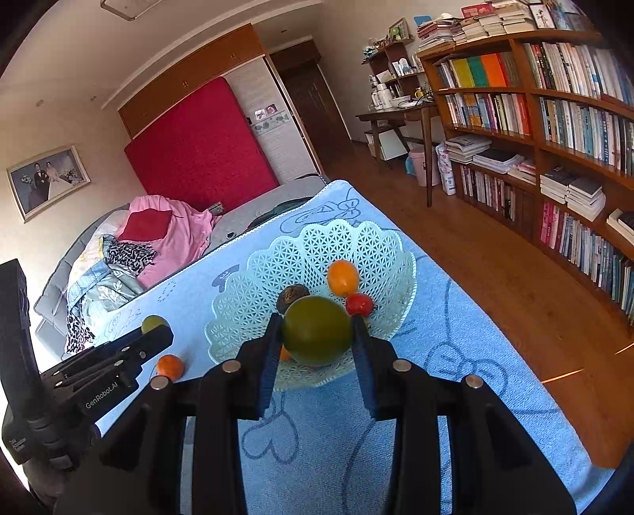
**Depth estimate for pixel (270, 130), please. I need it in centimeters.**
295.3 centimeters.

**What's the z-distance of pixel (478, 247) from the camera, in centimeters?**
114.8 centimeters.

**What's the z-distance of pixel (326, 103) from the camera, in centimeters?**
454.6 centimeters.

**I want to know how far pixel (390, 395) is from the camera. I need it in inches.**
2.6 inches.

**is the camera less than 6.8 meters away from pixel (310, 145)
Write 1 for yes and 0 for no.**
1

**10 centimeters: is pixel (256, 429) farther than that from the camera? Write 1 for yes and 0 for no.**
1

